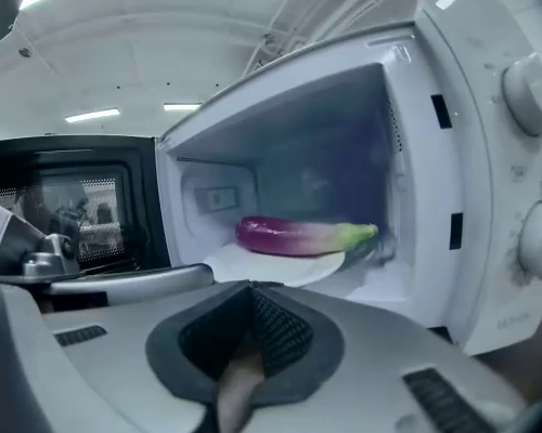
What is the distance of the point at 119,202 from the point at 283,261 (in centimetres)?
22.6

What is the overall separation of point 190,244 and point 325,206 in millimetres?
287

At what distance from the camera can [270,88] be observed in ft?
0.375

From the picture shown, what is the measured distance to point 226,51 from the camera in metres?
1.908

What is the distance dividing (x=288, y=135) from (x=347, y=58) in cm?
16.5

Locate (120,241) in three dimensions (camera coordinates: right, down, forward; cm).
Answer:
(-20.2, 4.1, 17.0)

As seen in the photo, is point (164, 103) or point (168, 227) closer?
point (168, 227)

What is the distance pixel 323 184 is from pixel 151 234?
33.9 cm

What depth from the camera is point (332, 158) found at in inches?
12.66

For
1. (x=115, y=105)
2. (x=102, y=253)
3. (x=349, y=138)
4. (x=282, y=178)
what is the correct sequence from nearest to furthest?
(x=102, y=253), (x=349, y=138), (x=282, y=178), (x=115, y=105)

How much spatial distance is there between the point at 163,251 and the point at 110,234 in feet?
0.262

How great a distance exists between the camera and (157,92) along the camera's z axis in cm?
238.2

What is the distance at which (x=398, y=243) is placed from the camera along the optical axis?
0.490 ft

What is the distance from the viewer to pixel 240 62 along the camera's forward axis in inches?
87.89

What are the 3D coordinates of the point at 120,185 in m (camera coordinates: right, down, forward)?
(-0.205, -0.038, 0.167)

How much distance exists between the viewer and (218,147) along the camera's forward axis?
0.230 meters

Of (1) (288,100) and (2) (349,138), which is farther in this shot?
(2) (349,138)

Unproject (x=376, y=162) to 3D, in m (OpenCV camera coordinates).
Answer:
(0.141, -0.067, 0.193)

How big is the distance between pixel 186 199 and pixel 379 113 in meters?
0.289

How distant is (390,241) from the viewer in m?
0.171

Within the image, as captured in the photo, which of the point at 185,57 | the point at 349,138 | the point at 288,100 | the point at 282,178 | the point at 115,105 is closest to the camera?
the point at 288,100

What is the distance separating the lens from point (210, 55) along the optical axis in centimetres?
192.3

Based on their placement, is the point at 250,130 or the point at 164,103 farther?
the point at 164,103
